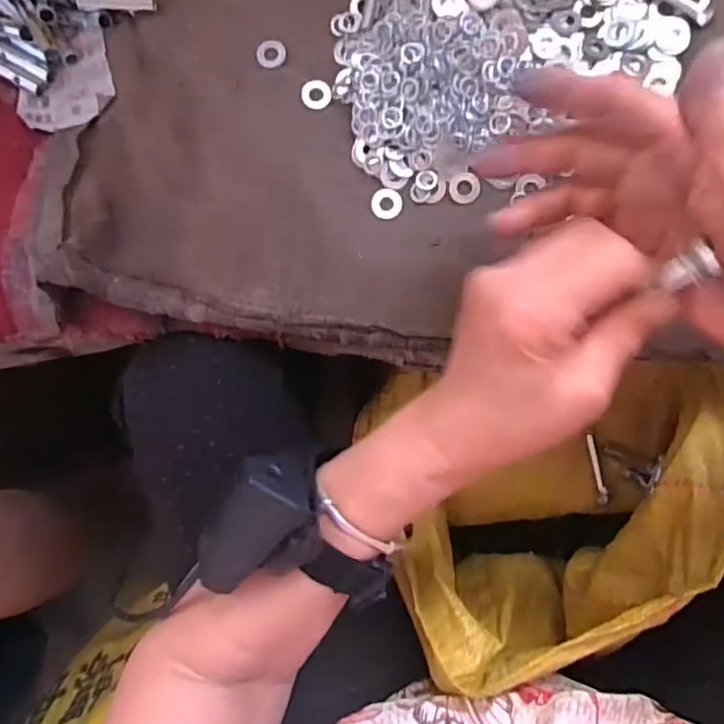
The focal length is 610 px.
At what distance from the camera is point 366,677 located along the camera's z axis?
40.8 centimetres

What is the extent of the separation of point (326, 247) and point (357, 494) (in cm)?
14.1

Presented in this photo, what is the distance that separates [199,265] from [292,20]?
0.152 metres

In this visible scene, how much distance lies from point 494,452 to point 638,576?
0.206 metres

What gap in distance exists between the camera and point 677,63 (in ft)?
1.072

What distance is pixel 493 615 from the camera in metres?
0.425

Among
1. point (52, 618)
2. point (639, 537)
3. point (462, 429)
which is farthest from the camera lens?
point (52, 618)

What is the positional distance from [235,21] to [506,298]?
0.813ft

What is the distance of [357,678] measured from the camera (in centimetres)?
40.6

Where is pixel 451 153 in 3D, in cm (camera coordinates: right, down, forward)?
(4.9, -11.5, 33.7)

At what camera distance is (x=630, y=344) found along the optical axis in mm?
262

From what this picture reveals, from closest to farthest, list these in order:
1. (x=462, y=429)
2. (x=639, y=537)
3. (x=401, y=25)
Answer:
1. (x=462, y=429)
2. (x=401, y=25)
3. (x=639, y=537)

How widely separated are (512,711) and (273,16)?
0.421 m

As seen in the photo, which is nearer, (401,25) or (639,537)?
(401,25)

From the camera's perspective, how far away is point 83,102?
37.6 cm

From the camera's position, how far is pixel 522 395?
0.253 metres

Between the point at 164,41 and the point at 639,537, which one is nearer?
the point at 164,41

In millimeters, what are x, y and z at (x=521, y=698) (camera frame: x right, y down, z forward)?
(93, 195, 357)

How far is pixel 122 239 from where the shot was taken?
348mm

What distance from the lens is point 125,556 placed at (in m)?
0.590

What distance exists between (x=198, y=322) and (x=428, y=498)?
17.6cm

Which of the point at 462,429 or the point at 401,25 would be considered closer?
the point at 462,429

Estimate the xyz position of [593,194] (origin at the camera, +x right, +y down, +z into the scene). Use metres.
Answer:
(0.107, -0.077, 0.284)
